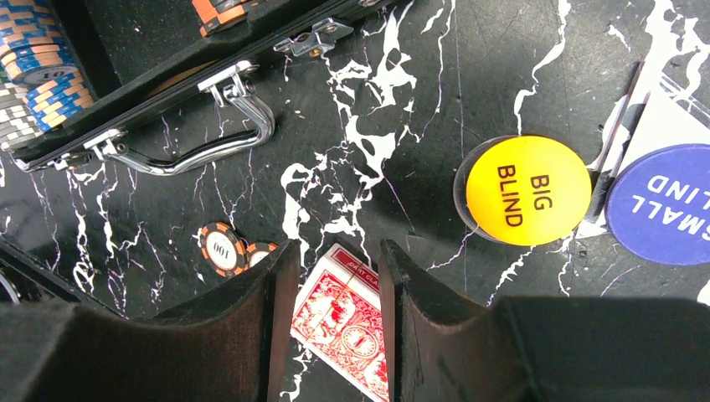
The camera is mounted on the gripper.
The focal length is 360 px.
The sideways correction needed to align the end effector with the yellow BIG BLIND button near (528, 191) is 3.2 in right.
The Euclidean distance from the gripper fingertips to the red card deck is 2.9 in.
The blue SMALL BLIND button near (666, 205) has a depth from the camera of 5.3 in.
The lateral correction needed for the blue SMALL BLIND button near (666, 205) is to the right.
The yellow BIG BLIND button near (528, 191) appears at a camera distance of 6.0 in.
